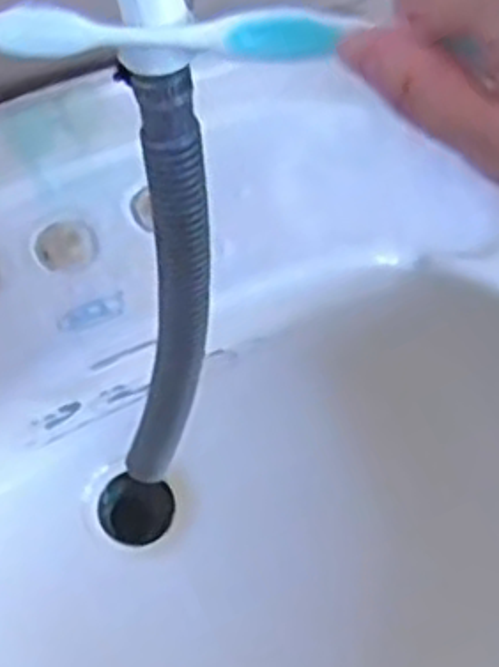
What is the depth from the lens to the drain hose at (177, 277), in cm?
40.7
